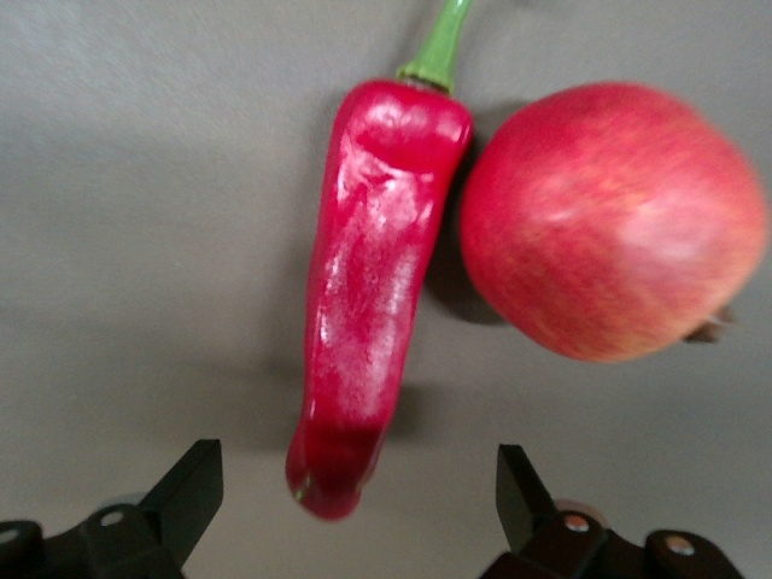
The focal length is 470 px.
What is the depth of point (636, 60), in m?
0.16
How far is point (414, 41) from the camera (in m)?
0.15
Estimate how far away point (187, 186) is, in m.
0.16
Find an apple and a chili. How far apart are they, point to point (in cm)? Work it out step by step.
Apple: at (609, 223), depth ≈ 10.5 cm
Chili: at (367, 276), depth ≈ 13.2 cm
Gap across the image ≈ 5.7 cm
Depth gap = 13.2 − 10.5 = 2.7 cm
Straight-line distance = √(gap across the image² + depth gap²) = √(5.7² + 2.7²) = 6.3 cm
